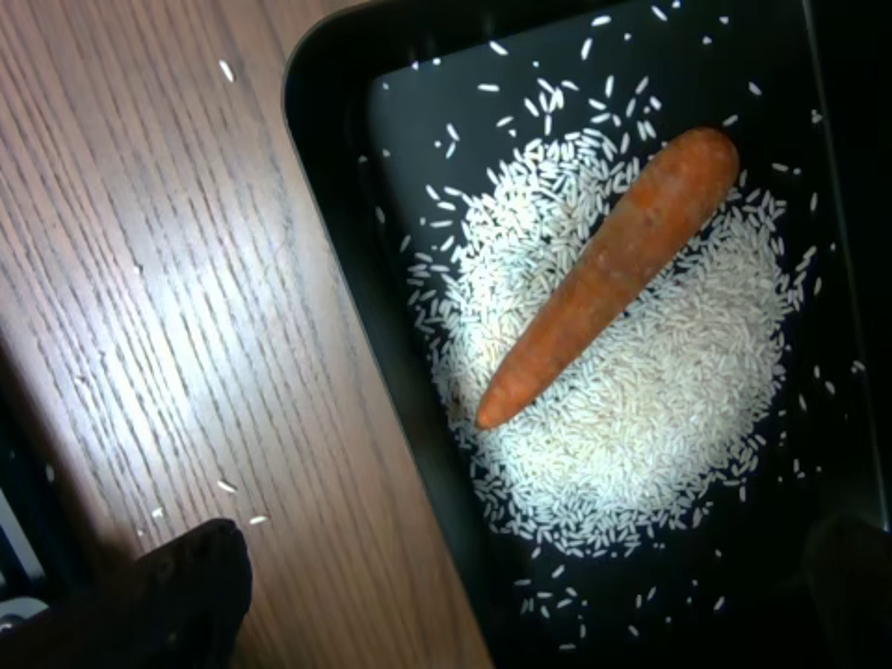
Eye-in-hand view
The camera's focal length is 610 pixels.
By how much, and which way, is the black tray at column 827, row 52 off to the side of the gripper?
Right by 0.107 m.

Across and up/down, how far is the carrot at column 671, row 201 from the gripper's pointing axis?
Right by 0.048 m; up by 0.025 m.

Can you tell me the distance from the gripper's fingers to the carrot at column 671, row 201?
0.134 m.

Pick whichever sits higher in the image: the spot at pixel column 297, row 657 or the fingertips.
The fingertips.

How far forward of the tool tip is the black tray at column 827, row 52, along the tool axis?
0.162 m.

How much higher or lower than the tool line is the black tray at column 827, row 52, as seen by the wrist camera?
Up by 0.069 m.

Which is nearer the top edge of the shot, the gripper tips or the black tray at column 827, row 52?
The black tray at column 827, row 52.

